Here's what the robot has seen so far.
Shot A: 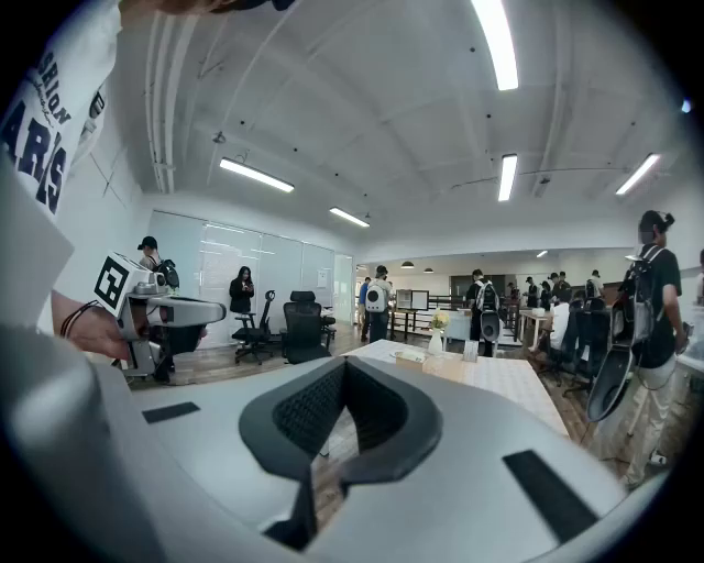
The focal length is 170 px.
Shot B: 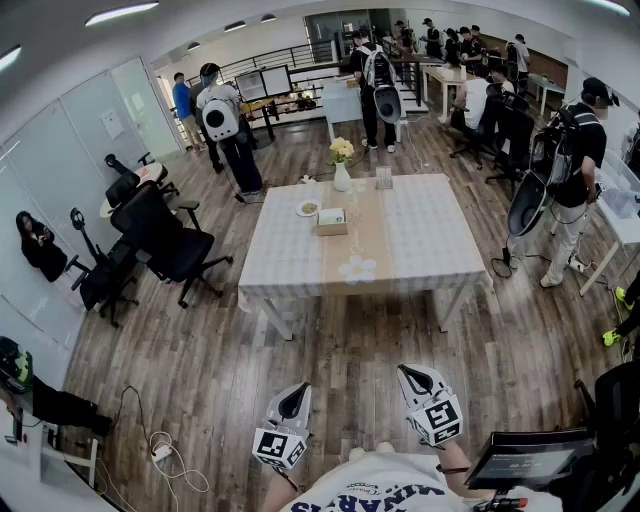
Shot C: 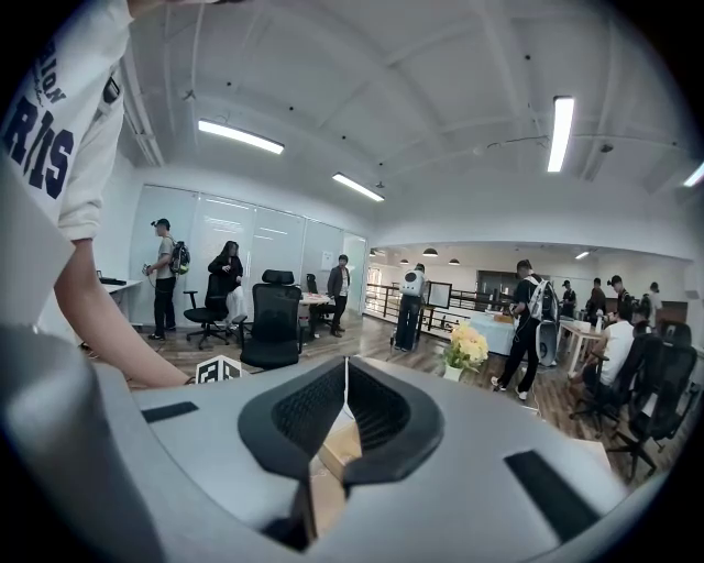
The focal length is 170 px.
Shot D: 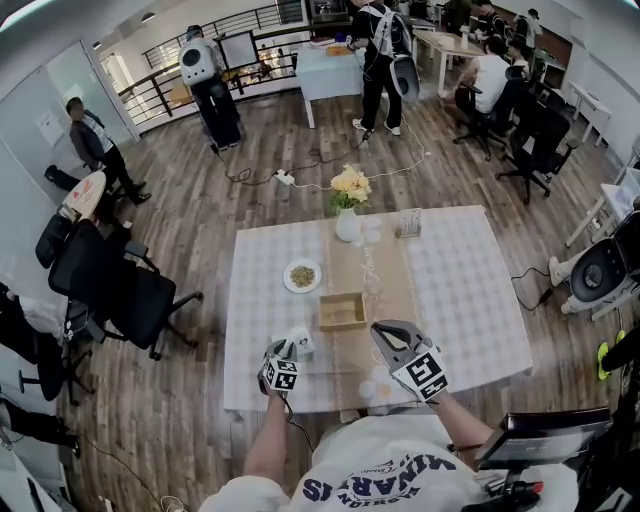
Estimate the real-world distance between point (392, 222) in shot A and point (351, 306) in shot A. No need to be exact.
Just about 3.0 meters.
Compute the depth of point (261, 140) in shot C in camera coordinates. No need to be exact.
Close to 1.7 meters.
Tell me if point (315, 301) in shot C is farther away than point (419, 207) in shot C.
no
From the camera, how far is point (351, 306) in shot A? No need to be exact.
5.5 meters.
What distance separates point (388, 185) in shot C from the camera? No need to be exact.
I'd say 3.8 meters.
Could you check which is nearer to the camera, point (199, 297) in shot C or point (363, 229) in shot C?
It's point (199, 297) in shot C.
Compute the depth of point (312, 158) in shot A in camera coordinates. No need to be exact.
2.8 meters, roughly.
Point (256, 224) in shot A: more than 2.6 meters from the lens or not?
yes
